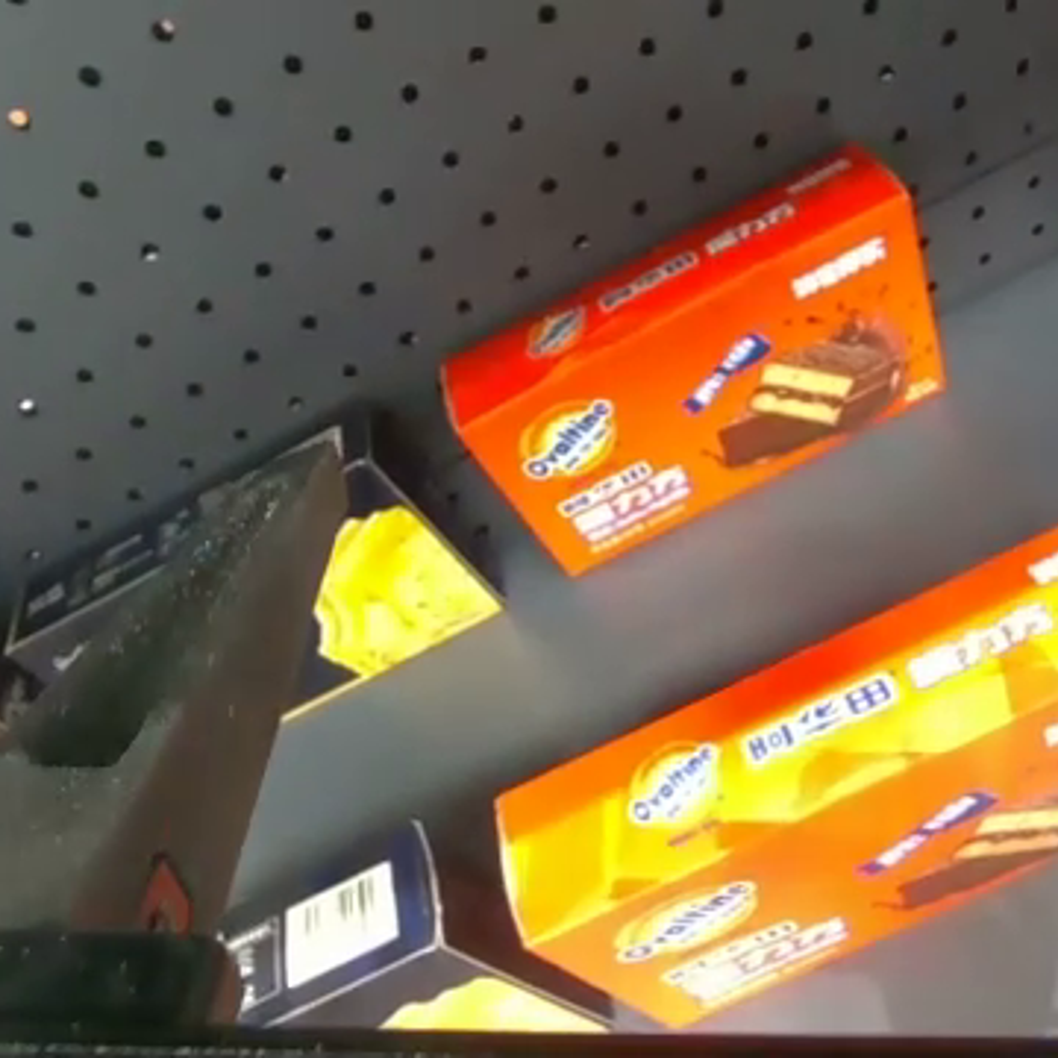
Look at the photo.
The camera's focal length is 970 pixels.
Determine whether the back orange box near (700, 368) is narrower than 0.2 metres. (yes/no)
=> yes
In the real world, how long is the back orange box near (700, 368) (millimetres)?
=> 179 millimetres
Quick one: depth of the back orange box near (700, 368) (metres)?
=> 0.352 metres
